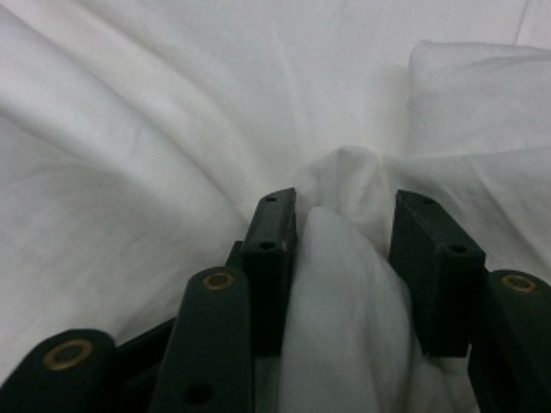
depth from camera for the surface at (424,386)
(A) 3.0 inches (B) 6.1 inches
(A) 3.0 inches
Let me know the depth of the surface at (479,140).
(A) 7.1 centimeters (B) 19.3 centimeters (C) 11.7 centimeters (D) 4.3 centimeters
(C) 11.7 centimeters
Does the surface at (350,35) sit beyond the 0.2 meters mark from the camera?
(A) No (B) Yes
(A) No
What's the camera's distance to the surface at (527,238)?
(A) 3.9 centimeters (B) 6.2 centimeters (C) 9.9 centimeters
(C) 9.9 centimeters
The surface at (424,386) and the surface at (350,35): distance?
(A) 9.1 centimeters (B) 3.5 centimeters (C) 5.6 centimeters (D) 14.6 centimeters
(D) 14.6 centimeters
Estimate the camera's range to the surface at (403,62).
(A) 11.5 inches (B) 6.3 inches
(B) 6.3 inches
